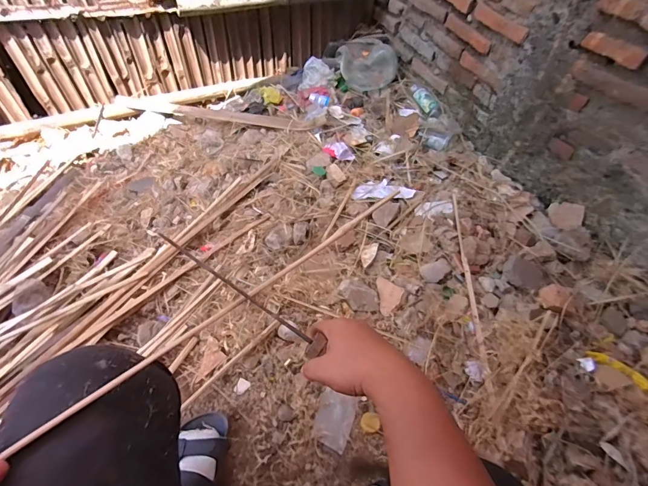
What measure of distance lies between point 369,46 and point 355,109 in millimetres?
318

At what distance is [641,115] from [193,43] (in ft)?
4.389

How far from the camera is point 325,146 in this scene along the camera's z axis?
1.220 meters

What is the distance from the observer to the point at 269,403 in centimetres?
79.2

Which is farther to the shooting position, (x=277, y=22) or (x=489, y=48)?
(x=277, y=22)

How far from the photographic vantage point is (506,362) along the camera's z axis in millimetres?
778

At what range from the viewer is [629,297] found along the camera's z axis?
90.5 centimetres

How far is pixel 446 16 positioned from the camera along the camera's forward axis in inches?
49.44

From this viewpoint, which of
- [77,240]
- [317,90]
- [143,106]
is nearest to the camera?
[77,240]

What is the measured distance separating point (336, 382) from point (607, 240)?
1.010 metres

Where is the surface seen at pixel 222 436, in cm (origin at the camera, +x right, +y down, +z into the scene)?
(-20.1, 38.2, 73.3)

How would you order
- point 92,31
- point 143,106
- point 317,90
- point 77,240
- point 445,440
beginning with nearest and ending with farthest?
1. point 445,440
2. point 77,240
3. point 92,31
4. point 143,106
5. point 317,90

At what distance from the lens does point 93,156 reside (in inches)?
46.60

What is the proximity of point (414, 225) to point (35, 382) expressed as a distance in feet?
2.958

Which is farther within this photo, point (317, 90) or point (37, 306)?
point (317, 90)

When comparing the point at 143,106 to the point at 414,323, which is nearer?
the point at 414,323

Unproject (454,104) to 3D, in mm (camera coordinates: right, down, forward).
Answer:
(463, -493, 1321)

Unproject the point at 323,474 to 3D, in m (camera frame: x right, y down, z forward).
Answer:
(-0.001, 0.456, 0.731)

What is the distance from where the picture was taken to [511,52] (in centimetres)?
107.0

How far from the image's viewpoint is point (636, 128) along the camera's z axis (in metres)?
0.908

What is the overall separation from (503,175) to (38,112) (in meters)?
1.524

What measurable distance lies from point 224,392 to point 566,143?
1094mm

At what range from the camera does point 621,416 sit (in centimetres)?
74.5
